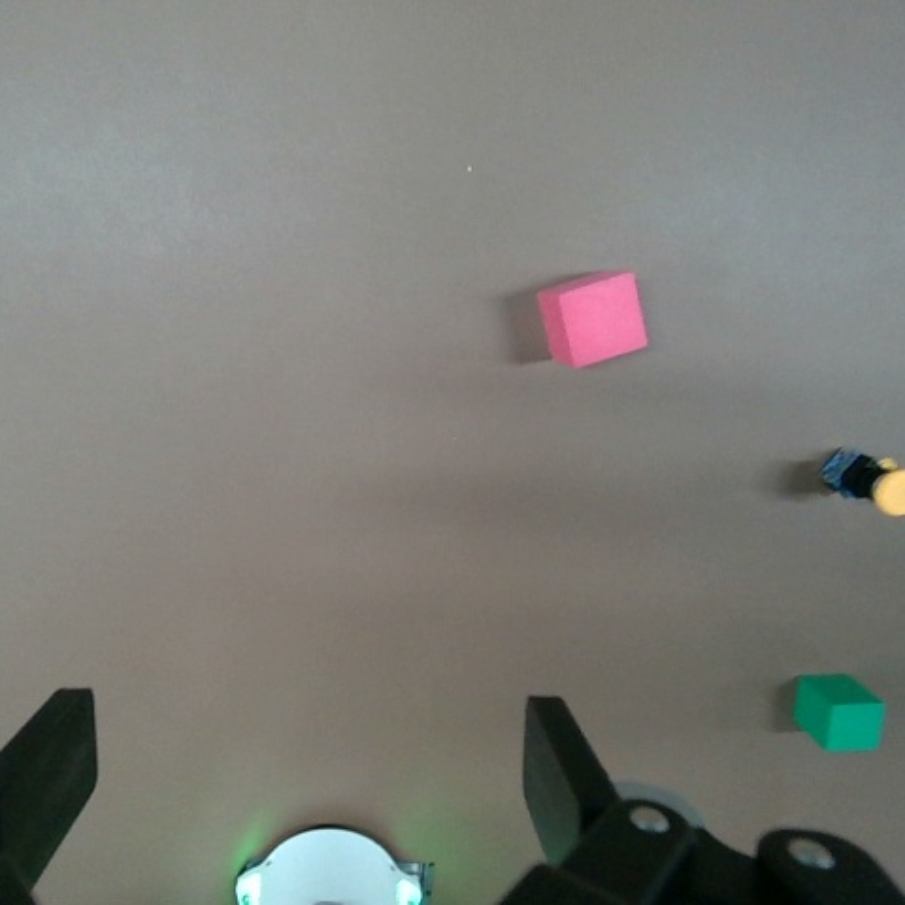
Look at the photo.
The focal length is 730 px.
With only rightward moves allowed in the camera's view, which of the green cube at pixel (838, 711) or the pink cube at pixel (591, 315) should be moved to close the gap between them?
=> the pink cube
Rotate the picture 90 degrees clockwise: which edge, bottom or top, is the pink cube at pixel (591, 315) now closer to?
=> bottom
